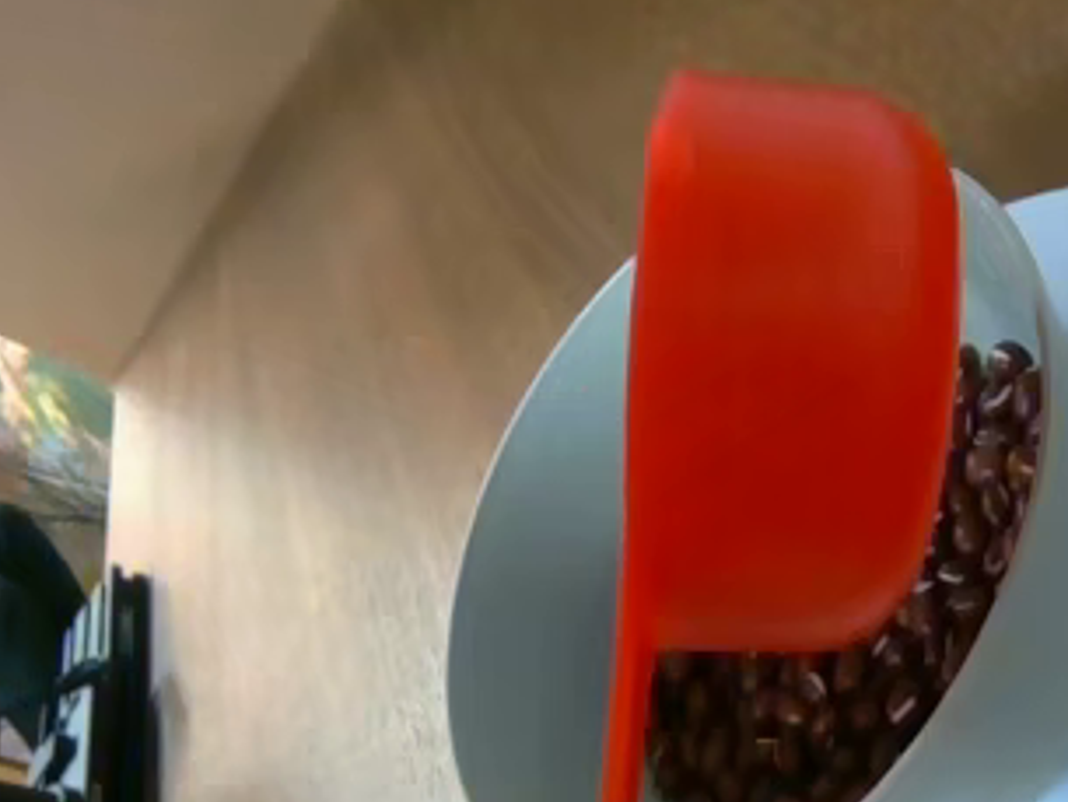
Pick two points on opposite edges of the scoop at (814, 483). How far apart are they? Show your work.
Real size ~ 2.8 cm
Opposite edges: (624, 472), (935, 491)
Apparent size = sqrt((935 - 624)**2 + (491 - 472)**2) = 312 px
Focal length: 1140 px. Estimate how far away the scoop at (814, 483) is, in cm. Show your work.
Distance from the camera = focal length * real size / apparent size = 1140 * 2.8 / 312 = 10.2 cm
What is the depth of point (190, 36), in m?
0.847
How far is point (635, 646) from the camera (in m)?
0.105
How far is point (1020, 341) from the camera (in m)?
0.183
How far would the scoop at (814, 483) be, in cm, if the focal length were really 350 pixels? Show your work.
Distance from the camera = focal length * real size / apparent size = 350 * 2.8 / 312 = 3.1 cm
